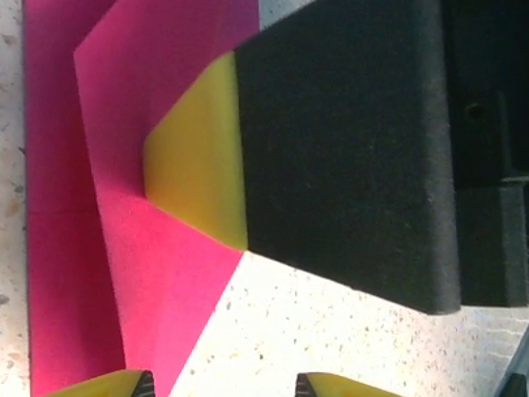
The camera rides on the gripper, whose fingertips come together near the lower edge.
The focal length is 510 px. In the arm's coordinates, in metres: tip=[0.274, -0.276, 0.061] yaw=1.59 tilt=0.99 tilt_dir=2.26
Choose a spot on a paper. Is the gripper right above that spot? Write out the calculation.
Paper: at (123, 293)
Spot straight below the gripper: (69, 354)
Error right in the picture ≈ 0.015 m
Error up in the picture ≈ 0.015 m
Picture right, in the arm's axes = (cos(yaw), sin(yaw)) = (cos(1.59), sin(1.59)) = (-0.019, 1.000)
Picture up, in the arm's axes = (-sin(yaw), cos(yaw)) = (-1.000, -0.019)
Move = error right × picture right + error up × picture up = 0.015 × (-0.019, 1.000) + 0.015 × (-1.000, -0.019) = (-0.015, 0.015) m
Target = tip + move = (0.274, -0.276) + (-0.015, 0.015) = (0.259, -0.261) m
Distance to move = √((-0.015)² + 0.015²) = 0.021 m
Lined up (within 0.02 m)? 0.021 ≥ 0.02, so no
